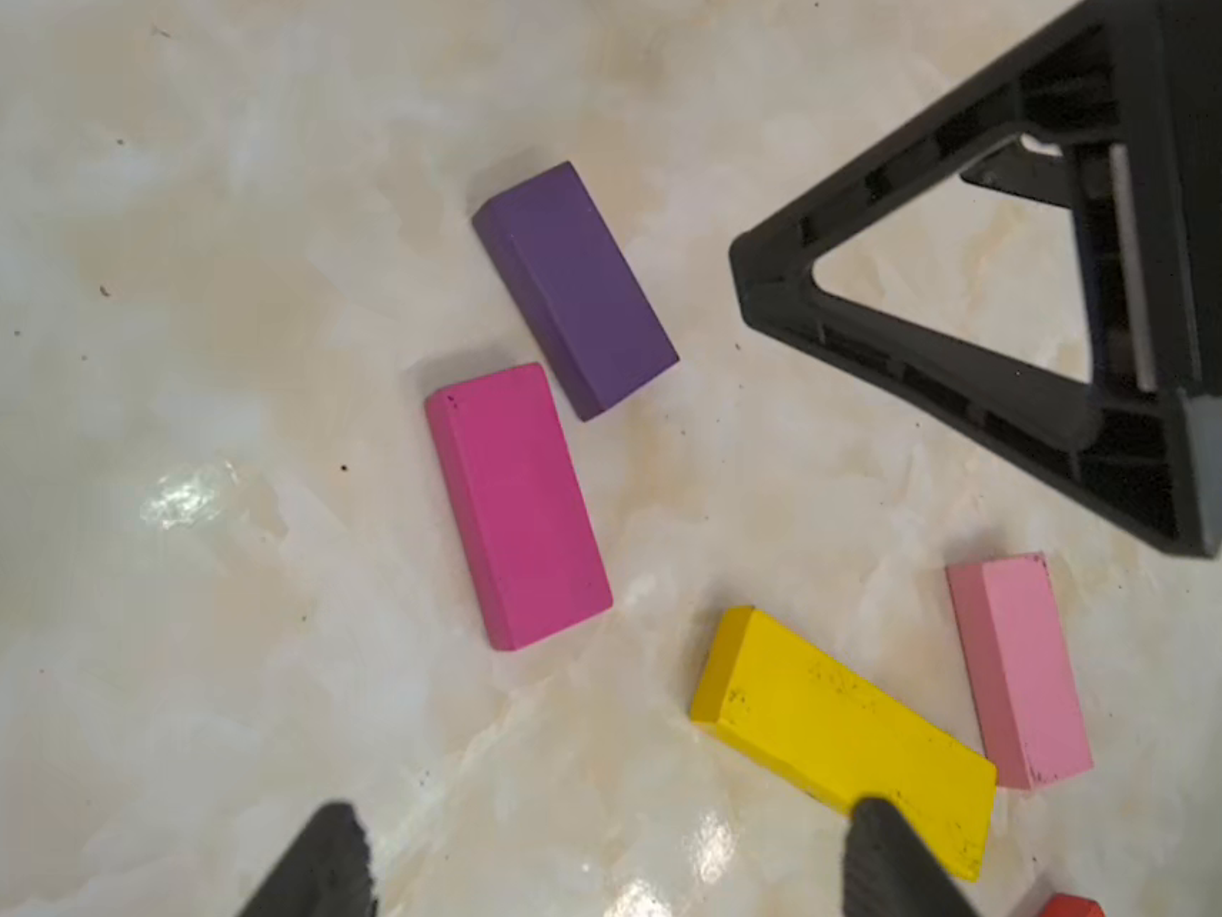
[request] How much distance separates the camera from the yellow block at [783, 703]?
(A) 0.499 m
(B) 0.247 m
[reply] B
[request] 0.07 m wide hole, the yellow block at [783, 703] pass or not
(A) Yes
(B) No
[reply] A
